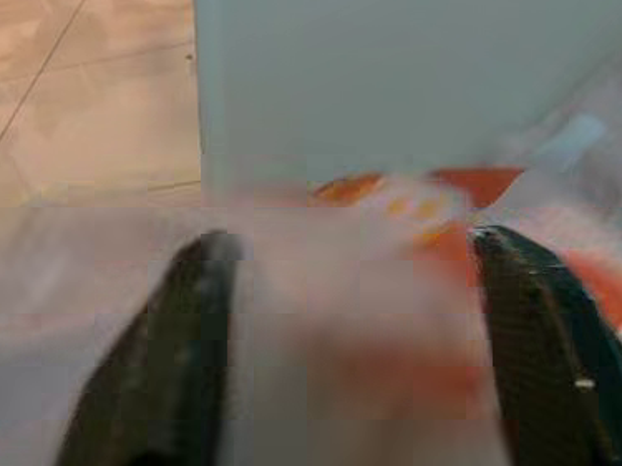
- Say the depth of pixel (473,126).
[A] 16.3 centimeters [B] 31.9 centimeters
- B
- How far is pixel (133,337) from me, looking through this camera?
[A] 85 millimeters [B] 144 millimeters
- A
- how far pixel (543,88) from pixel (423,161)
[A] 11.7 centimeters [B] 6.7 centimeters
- B
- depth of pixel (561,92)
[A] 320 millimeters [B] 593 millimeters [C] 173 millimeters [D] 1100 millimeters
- A
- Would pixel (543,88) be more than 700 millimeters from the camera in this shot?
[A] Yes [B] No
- B
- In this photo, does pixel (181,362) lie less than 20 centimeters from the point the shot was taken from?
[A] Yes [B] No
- A
